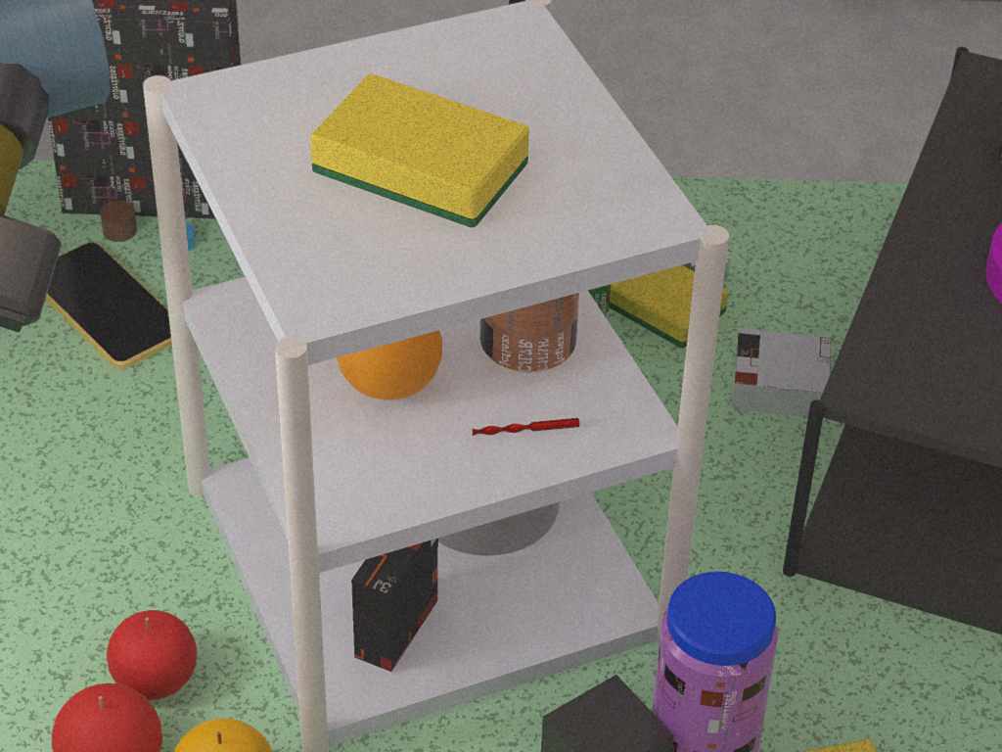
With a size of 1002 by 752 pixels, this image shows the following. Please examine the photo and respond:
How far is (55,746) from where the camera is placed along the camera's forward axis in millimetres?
1468

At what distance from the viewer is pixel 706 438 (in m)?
1.746

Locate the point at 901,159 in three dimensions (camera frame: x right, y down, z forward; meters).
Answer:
(0.545, -0.295, 3.040)

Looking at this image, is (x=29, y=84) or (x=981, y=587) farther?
(x=981, y=587)

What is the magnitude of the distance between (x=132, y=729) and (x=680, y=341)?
0.584 metres

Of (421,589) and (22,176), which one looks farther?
(22,176)

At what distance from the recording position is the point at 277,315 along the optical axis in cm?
127.8

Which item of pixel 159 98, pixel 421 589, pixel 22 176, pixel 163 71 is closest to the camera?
pixel 159 98

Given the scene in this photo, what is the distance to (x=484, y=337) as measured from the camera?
4.945 feet

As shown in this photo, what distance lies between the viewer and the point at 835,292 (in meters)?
1.872

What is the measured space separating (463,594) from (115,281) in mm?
449

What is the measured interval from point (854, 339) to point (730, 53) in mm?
1690

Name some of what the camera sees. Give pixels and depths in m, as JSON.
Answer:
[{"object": "sponge", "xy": [420, 150], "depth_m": 1.343}, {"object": "phone", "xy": [109, 305], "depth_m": 1.829}]

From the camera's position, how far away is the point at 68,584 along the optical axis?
1626 mm

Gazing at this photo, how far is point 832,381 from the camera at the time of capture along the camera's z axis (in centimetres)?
154.5

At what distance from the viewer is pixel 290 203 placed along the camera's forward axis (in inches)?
53.17

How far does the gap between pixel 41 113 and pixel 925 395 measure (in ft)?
2.041

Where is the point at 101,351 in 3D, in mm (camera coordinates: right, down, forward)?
(-321, -20, 1792)
